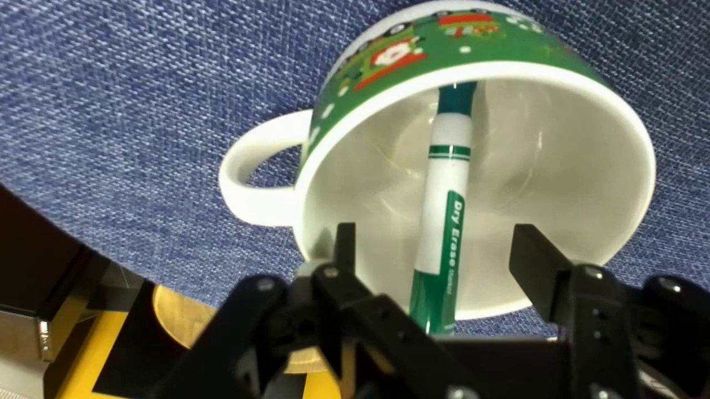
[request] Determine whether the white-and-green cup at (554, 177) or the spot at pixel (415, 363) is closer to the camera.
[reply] The spot at pixel (415, 363).
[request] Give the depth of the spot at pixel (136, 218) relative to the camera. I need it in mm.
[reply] 259 mm.
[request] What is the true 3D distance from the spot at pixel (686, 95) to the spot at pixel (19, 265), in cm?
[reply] 115.1 cm.
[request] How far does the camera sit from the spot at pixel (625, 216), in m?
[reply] 0.141 m.
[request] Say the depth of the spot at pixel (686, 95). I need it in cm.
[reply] 20.4 cm.
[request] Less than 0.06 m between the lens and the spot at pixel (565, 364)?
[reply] No.
